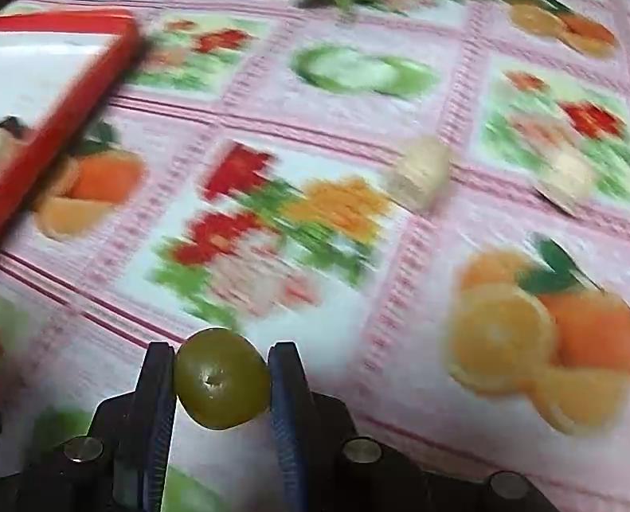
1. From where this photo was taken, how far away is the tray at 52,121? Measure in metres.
0.225
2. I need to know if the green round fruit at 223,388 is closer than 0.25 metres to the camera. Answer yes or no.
Yes
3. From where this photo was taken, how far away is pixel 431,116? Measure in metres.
0.242
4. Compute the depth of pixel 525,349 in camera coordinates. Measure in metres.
0.172
